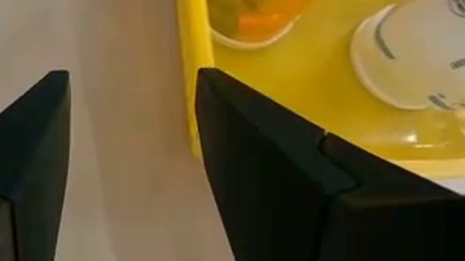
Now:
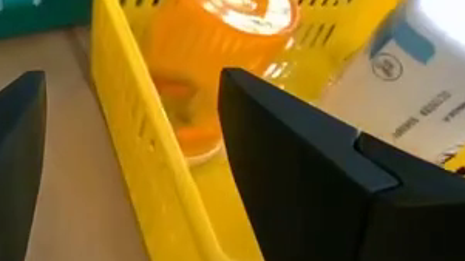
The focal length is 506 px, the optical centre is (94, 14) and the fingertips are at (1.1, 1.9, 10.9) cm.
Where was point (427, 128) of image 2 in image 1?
out of view
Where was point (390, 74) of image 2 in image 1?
[463, 11]
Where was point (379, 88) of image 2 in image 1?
[449, 21]
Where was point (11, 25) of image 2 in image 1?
out of view
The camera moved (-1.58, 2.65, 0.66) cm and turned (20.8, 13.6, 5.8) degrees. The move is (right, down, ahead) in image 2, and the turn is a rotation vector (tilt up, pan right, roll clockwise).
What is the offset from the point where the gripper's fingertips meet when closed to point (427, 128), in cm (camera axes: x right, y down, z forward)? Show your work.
Same point in image 1: out of view, so can't triangulate
Estimated depth: about 14.5 cm
Right of the camera: about 9.7 cm
Down from the camera: about 3.3 cm
From the fingertips = (right, down, depth) - fingertips = (9.7, 3.3, 14.5) - (1.1, 1.9, 10.9) = (8.6, 1.4, 3.6) cm
Between the fingers? no
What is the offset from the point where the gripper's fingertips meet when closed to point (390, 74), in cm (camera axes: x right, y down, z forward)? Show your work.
Same point in image 1: (463, 11)
Lens distortion: small
Corrected for the turn = (463, 11) rotated by (-20.8, -13.6, -5.8) degrees = (323, 161)
Disparity in y = 161 - 74 = 87 px
Pixels from centre = 161 - 14 = 147 px
Depth = (focal length * move down - pixels from centre * move ahead) / disparity = (506 * 2.65 - 147 * 0.66) / 87 = (1340.9 - 97.02) / 87 = 1243.88 / 87 = 14.3 cm
Right of the camera = (x - centre x) * depth / focal length = (390 - 94) * 14.3 / 506 = 8.4 cm
Down from the camera = (y - centre y) * depth / focal length = (74 - 14) * 14.3 / 506 = 1.7 cm
From the fingertips = (right, down, depth) - fingertips = (8.4, 1.7, 14.3) - (1.1, 1.9, 10.9) = (7.3, -0.2, 3.4) cm
Between the fingers? no
